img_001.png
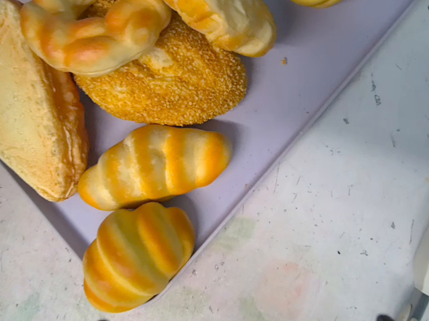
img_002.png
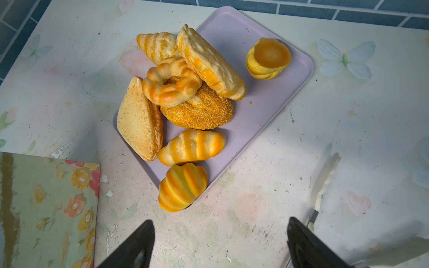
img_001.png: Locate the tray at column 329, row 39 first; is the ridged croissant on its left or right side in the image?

Left

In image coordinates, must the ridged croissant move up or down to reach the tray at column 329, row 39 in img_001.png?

Up

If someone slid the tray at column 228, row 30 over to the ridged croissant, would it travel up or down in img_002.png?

Down

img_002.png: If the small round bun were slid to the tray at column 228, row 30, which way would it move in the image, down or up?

Up

